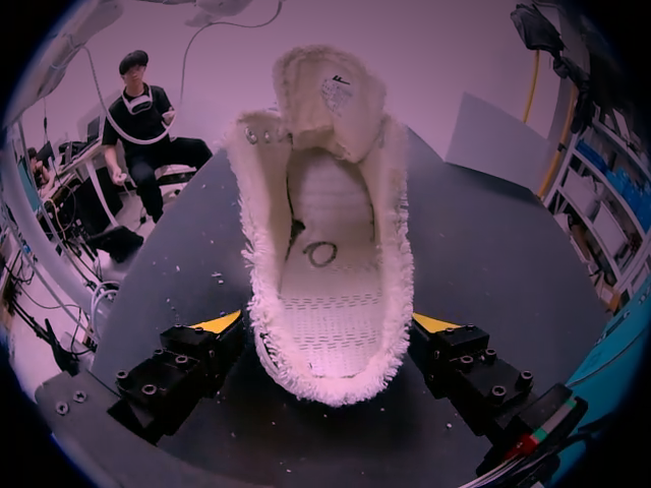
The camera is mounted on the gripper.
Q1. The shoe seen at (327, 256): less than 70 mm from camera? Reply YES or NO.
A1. NO.

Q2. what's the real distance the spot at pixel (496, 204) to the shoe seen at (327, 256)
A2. About 289 mm.

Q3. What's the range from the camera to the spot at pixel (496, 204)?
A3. About 248 mm.

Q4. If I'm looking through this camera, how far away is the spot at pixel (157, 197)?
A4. About 970 mm.

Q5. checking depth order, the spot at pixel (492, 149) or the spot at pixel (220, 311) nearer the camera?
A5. The spot at pixel (220, 311).

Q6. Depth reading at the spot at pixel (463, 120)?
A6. About 266 mm.

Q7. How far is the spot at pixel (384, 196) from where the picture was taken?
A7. About 96 mm.

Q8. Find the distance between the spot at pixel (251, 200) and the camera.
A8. About 91 mm.

